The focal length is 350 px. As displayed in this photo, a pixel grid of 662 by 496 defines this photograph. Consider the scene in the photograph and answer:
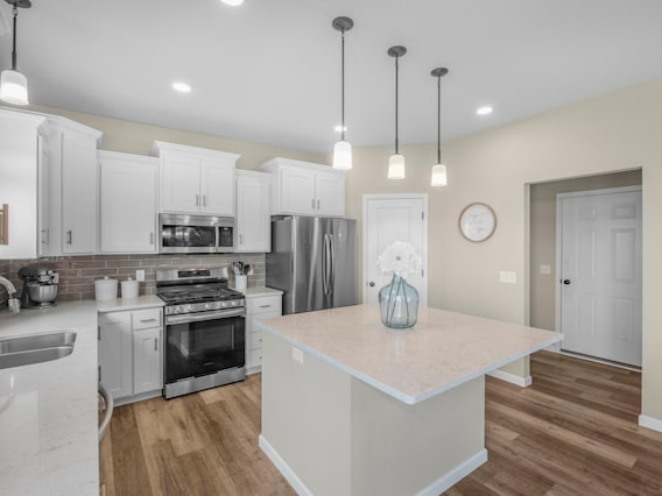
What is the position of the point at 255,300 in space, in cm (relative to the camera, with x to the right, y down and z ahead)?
(-81, 57, 374)

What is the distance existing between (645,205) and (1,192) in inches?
185

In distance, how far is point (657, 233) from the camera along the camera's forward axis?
264 centimetres

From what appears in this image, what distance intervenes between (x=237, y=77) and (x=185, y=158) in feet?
3.99

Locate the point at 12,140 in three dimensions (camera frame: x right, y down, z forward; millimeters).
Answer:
(-2135, -723, 2351)

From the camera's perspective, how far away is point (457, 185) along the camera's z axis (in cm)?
407

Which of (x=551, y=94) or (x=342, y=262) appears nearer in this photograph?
(x=551, y=94)

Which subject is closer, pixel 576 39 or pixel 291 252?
pixel 576 39

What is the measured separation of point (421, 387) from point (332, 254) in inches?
110

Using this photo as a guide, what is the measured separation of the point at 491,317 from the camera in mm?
3758

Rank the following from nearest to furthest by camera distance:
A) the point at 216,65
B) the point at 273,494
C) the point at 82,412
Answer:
the point at 82,412, the point at 273,494, the point at 216,65

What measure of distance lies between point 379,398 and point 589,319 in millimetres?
3890

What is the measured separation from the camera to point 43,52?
229 centimetres

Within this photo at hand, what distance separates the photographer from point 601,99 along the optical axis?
2902mm

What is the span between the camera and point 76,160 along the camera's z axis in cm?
292

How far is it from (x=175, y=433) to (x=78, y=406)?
1.73m

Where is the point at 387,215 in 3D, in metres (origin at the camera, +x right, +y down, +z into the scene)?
(0.73, -0.41, 4.41)

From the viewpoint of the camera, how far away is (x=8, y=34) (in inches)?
80.9

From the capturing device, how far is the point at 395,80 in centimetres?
267

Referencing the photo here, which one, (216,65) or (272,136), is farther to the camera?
(272,136)

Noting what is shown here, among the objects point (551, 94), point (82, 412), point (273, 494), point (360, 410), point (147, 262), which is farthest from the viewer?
point (147, 262)

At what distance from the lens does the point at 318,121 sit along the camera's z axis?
352cm

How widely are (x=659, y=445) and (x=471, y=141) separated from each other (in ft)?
10.2
